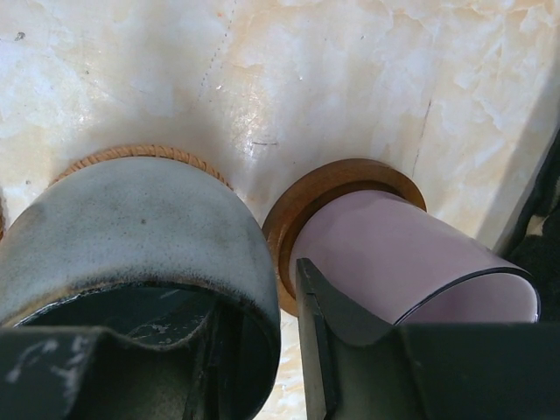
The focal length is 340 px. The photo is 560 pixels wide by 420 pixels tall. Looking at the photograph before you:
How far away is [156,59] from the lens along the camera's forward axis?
0.462 ft

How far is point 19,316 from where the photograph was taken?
82 millimetres

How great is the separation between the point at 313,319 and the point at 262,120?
0.11 metres

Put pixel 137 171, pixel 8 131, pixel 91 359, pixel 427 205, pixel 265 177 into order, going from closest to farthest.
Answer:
pixel 91 359 → pixel 137 171 → pixel 8 131 → pixel 265 177 → pixel 427 205

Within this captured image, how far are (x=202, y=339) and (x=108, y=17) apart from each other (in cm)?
12.9

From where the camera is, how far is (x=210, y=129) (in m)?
0.16

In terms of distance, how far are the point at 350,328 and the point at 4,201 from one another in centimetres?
15.6

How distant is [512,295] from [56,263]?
167mm

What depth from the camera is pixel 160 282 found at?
0.09m

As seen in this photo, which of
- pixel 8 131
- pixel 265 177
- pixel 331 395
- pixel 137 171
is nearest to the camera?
pixel 331 395

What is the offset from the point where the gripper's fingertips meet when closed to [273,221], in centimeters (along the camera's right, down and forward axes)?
(0.0, -1.5, 3.8)

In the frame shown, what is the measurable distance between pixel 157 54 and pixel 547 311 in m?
0.27

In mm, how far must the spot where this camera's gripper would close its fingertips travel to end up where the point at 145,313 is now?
63

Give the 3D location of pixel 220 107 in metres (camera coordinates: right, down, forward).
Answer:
(-0.028, -0.049, 0.157)

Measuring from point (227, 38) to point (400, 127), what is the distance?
105 millimetres

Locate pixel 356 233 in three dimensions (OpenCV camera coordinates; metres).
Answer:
(0.035, 0.009, 0.156)

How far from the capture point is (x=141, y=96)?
0.14 meters

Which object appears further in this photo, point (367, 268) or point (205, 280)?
point (367, 268)

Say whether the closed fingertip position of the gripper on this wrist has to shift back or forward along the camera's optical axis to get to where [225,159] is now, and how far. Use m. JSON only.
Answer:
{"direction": "forward", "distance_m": 0.020}

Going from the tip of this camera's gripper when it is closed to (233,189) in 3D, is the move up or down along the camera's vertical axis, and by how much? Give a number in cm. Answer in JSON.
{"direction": "up", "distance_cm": 3.2}

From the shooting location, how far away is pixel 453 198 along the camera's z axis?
23.0 cm

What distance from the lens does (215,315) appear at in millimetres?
83

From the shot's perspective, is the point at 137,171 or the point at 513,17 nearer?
the point at 137,171

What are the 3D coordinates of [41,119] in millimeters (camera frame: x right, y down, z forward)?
(-97, -38, 138)

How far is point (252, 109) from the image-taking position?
0.533ft

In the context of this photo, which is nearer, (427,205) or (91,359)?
(91,359)

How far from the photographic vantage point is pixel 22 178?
145 mm
